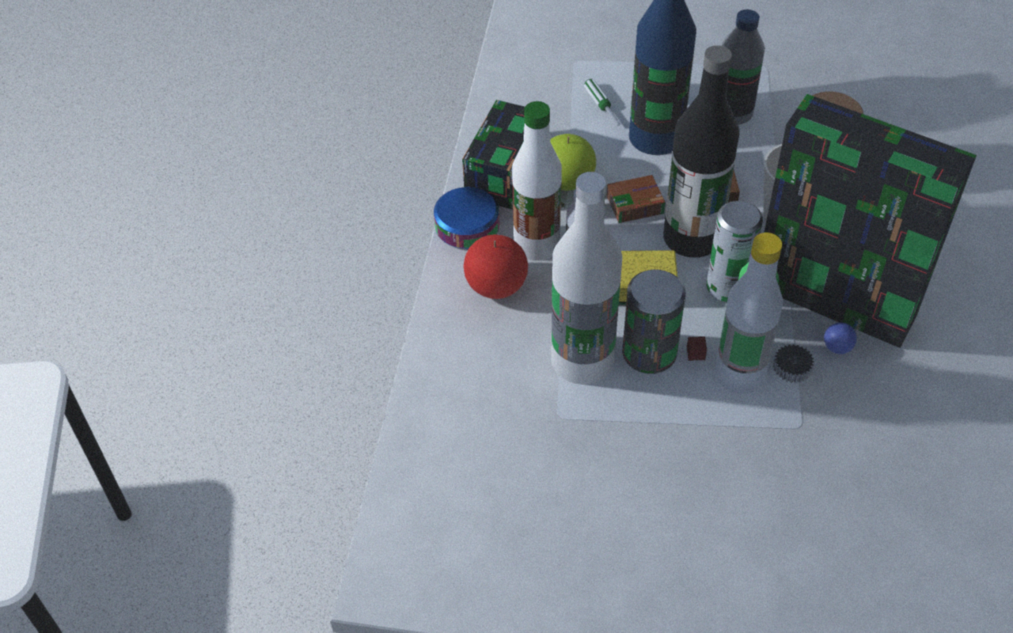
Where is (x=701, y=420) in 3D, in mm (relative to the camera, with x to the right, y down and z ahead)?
(226, 121, 1477)

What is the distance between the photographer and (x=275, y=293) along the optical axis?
9.072 ft

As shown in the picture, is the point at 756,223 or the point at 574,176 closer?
the point at 756,223

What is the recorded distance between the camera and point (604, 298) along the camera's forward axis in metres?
1.40

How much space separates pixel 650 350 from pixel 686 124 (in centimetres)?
26.8

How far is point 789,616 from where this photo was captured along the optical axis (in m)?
1.32

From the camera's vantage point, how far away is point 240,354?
2.66 m

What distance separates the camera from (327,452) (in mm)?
2509

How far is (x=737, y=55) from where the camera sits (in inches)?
66.78

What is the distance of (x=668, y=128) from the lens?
1.71 meters

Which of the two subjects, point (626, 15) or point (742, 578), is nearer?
point (742, 578)

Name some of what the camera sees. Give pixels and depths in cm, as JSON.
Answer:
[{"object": "bottle", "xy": [702, 161], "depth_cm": 150.1}, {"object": "cube", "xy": [696, 348], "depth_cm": 151.7}]

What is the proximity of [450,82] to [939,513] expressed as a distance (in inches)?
80.87

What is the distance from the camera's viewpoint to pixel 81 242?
2.87m

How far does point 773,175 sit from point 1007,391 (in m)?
0.39

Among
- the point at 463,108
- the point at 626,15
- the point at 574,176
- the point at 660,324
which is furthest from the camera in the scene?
the point at 463,108

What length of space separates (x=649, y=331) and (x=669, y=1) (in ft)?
1.40

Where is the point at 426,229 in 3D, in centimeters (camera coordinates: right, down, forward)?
(-17.9, -19.5, 287.5)
